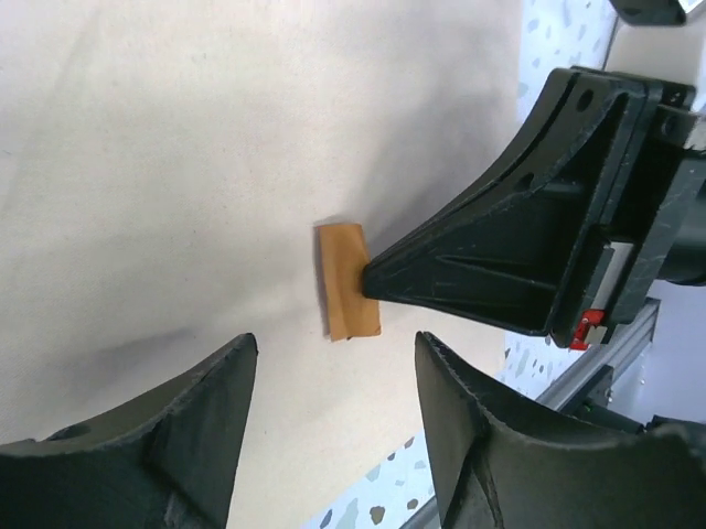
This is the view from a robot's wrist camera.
Input: What's the z-distance of the strip at (348, 281) from the camera?
Output: Roughly 19.7 cm.
Input: What's the z-distance of the surface at (410, 343) from the camera?
Output: Roughly 25.3 cm.
Input: What's the z-distance of the surface at (381, 320) from the camera?
Output: Roughly 23.0 cm.
Input: What's the z-distance of the surface at (305, 433) from the camera?
Output: Roughly 21.1 cm.
Input: What's the z-distance of the surface at (577, 337) from the camera?
Output: Roughly 16.9 cm.
Input: What's the z-distance of the surface at (285, 315) from the camera?
Output: Roughly 18.6 cm.
Input: How far off is the surface at (339, 196) from the strip at (348, 281)?
Output: The distance is about 3.8 cm.
